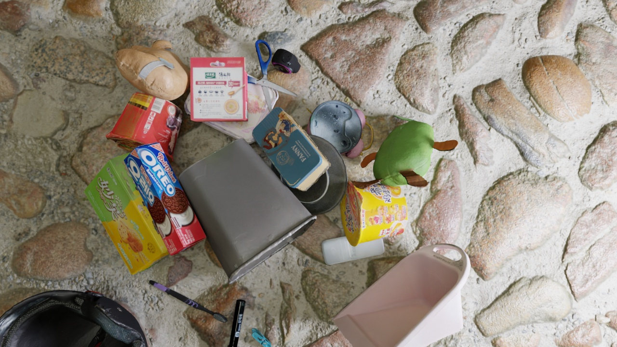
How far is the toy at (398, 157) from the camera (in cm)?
92.0
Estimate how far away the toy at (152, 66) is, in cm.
91.1
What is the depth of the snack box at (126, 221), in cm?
89.1
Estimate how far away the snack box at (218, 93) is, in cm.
90.8
